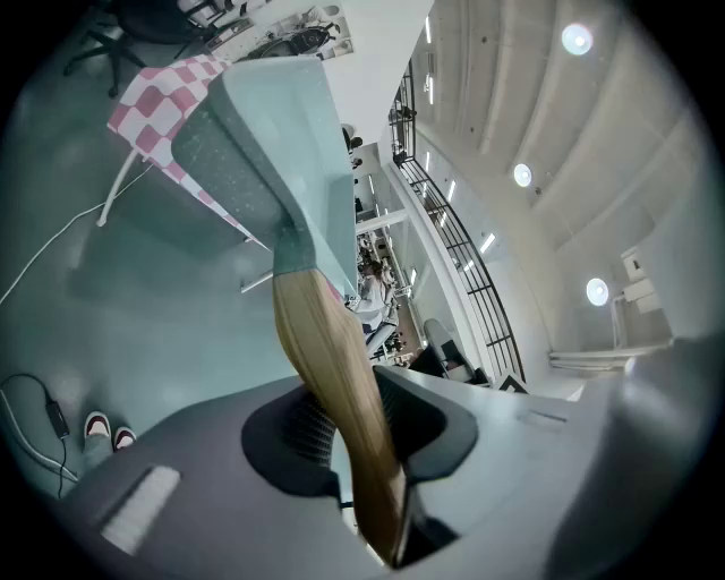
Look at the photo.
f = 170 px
**Depth to the spot at pixel (266,265), please. I need it in feet. Answer in a sentence.**
The distance from the camera to the spot at pixel (266,265) is 5.3 ft.

**Depth reading at the spot at pixel (451,363) in feet? Answer in a sentence.**
The distance from the camera to the spot at pixel (451,363) is 0.7 ft.

**Report the depth value at the spot at pixel (416,225). I need it in feet. Answer in a sentence.**
The camera is separated from the spot at pixel (416,225) by 14.0 ft.

**what depth is the spot at pixel (478,290) at
I need it in feet. Answer in a sentence.**
The spot at pixel (478,290) sits 11.9 ft from the camera.

**In this image, which is closer: the spot at pixel (356,135) or the spot at pixel (262,347)? Answer in a sentence.**
Weighing the spot at pixel (356,135) against the spot at pixel (262,347) for camera distance, the nearer is the spot at pixel (262,347).

**What's the distance from my viewpoint to the spot at pixel (475,147) in feet? Answer in a sentence.**
From the look of it, the spot at pixel (475,147) is 15.3 ft from the camera.

**Between the spot at pixel (475,147) and the spot at pixel (478,290), what's the distance in feet? Answer in a sentence.**
In the real scene, the spot at pixel (475,147) and the spot at pixel (478,290) are separated by 18.8 ft, point to point.

